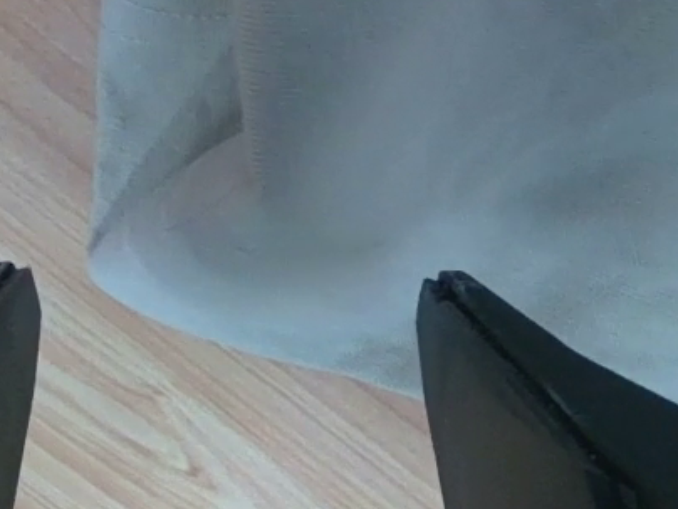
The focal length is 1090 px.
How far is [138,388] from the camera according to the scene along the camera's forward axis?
8.07 inches

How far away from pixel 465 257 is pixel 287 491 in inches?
2.57

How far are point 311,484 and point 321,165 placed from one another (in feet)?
0.239

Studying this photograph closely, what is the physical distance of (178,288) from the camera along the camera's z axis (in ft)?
0.609

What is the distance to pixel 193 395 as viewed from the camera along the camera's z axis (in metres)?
0.204

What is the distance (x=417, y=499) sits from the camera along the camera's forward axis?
20.7 centimetres

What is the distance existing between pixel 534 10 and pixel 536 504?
8.3 cm

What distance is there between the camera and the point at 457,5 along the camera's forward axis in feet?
0.507

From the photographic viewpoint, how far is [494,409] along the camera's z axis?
0.357 ft

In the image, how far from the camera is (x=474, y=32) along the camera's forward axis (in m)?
0.156

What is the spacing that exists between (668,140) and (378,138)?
42mm

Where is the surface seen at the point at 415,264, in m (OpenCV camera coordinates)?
(0.011, 0.001, 0.172)

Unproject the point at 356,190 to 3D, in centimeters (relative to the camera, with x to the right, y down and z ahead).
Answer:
(0.2, -1.0, 16.4)

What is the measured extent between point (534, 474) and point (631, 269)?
8.1 cm

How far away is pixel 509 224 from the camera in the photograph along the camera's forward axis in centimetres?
16.9

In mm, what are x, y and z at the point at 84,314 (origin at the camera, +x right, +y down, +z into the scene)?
(-48, 11, 200)

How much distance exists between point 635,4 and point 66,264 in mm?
107

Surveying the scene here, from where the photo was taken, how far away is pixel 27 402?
14.3cm
